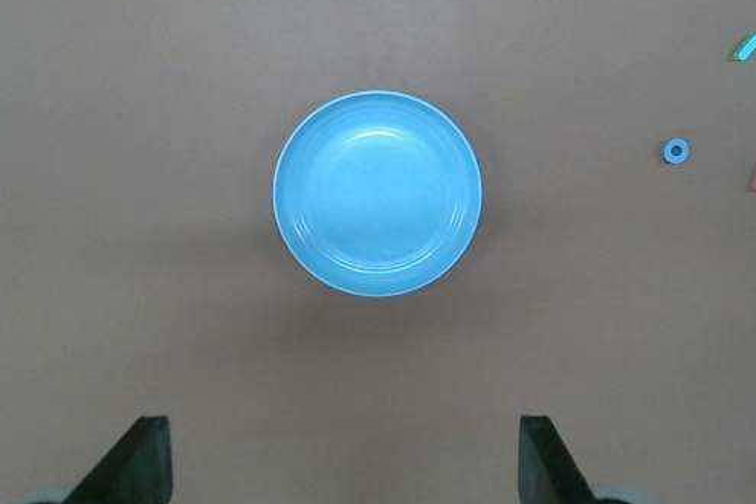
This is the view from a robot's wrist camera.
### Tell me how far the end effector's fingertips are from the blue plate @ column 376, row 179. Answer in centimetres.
Roughly 42.0 centimetres

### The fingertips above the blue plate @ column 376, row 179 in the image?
No

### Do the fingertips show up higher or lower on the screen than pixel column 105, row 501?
Higher

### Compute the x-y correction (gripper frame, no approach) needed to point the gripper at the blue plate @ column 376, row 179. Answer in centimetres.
Right: 0.3 centimetres and up: 5.1 centimetres

